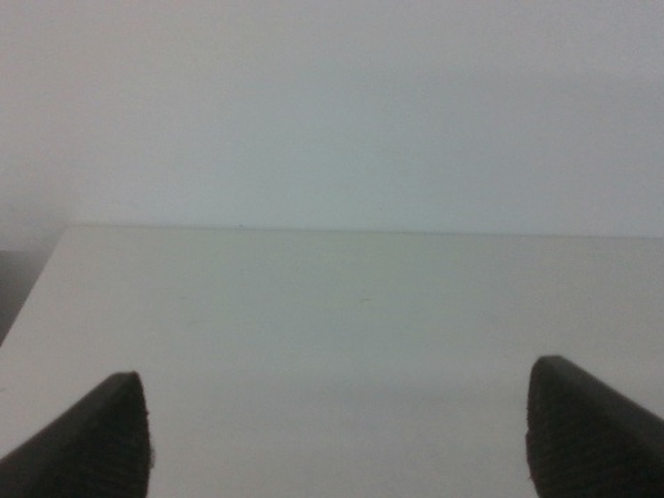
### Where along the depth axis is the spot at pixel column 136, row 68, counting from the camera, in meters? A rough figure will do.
Roughly 0.56 m.

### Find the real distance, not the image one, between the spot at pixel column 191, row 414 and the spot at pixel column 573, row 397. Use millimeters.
My estimate is 372 mm.

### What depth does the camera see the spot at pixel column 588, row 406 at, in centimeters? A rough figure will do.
Approximately 10 cm.

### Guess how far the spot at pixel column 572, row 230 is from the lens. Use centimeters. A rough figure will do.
Estimated at 68 cm.

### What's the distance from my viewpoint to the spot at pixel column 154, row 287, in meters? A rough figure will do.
About 0.56 m.

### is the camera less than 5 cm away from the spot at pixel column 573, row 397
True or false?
false

